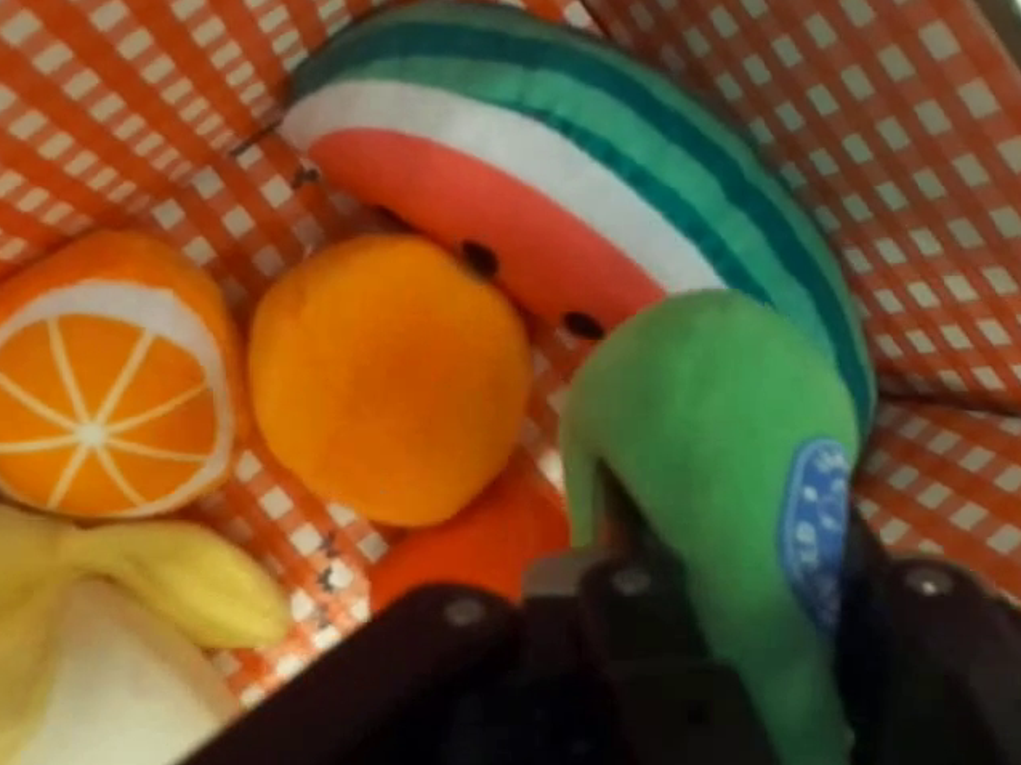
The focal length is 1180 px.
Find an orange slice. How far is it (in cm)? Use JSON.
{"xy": [90, 404], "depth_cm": 20.9}
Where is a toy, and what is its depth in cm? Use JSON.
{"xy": [715, 404], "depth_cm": 15.0}
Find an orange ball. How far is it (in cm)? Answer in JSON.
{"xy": [388, 380], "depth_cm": 21.1}
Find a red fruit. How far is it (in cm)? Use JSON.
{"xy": [484, 547], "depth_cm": 22.4}
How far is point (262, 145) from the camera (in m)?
0.247
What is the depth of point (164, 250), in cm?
22.1
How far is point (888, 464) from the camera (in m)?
0.241
